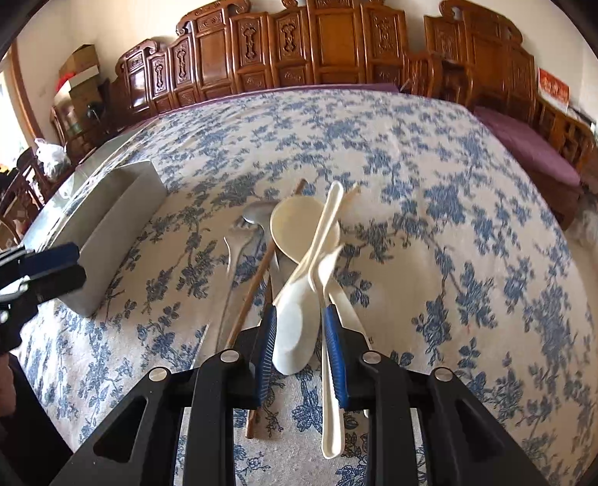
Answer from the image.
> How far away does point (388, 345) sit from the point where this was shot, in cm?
13.6
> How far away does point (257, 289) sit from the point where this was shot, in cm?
17.6
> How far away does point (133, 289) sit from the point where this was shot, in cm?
19.1
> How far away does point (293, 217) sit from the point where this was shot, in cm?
18.9
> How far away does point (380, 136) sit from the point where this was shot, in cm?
32.1
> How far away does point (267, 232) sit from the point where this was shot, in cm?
21.4
